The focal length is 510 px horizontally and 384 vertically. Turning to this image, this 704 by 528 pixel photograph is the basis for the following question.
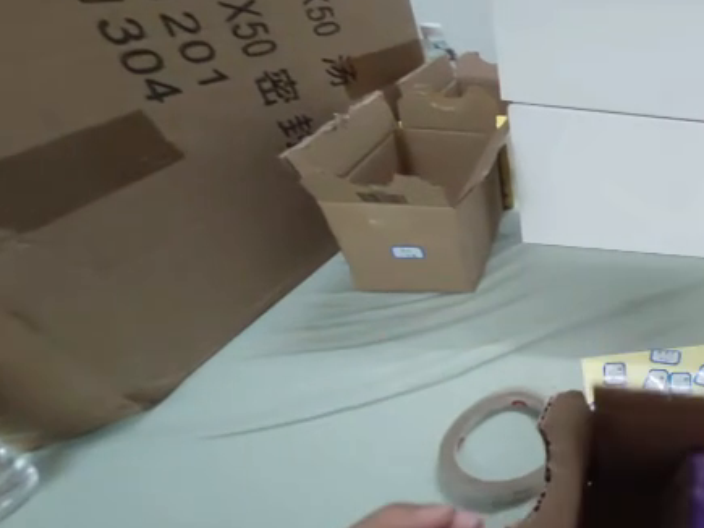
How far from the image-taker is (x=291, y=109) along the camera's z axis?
59.0 cm

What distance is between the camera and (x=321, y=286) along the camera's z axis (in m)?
0.624

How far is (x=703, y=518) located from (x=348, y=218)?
1.358ft

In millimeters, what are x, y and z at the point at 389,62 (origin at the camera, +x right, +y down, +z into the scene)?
(32, -315, 688)

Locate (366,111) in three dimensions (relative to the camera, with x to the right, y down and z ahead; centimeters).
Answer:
(0.8, -20.0, 58.9)

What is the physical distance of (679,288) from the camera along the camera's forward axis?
480 millimetres

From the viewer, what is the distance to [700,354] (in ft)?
1.314

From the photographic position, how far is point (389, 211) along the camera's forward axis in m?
0.513

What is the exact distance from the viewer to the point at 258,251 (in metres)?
0.594

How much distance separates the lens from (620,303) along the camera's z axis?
485mm

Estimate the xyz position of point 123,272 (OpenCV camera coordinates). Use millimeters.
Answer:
(-131, 7, 487)

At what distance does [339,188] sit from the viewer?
1.624 ft

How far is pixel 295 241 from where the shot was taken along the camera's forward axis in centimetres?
63.8
